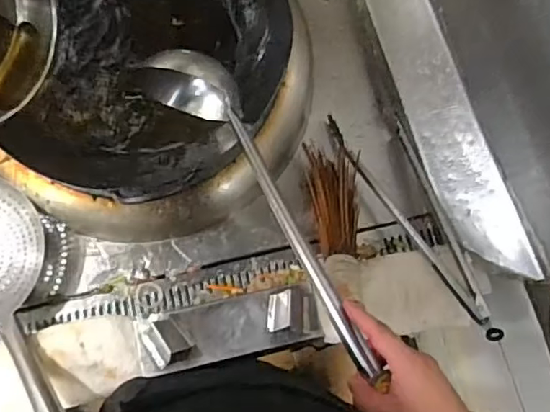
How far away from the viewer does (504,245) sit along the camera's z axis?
779mm

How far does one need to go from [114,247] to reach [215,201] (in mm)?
177

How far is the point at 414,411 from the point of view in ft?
1.515

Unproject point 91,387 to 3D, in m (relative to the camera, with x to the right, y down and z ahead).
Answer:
(-0.239, 0.237, 0.741)

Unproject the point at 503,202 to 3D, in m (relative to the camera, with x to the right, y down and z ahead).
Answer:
(0.320, -0.005, 0.796)

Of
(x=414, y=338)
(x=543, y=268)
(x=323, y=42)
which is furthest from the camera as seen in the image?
(x=414, y=338)

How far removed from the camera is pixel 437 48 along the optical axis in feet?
2.826

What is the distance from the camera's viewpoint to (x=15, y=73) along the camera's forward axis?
0.689 metres

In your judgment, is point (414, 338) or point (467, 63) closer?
point (467, 63)

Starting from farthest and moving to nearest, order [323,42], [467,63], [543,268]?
[323,42] → [467,63] → [543,268]

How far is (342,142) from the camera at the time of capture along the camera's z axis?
864mm

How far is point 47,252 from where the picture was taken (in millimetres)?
841

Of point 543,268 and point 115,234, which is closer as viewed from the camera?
point 543,268

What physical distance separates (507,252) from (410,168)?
0.187 metres

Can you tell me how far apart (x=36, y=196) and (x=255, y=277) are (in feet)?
1.091

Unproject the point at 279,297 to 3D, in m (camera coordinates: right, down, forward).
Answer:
(0.006, 0.123, 0.759)

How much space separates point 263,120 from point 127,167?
0.204 metres

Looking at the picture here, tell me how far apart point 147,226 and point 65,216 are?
11.3 centimetres

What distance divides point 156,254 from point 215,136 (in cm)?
21.3

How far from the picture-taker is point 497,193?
31.70 inches

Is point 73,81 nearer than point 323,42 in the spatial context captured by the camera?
Yes

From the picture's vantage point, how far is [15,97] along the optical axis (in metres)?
0.687

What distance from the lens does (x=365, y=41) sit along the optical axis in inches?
36.16
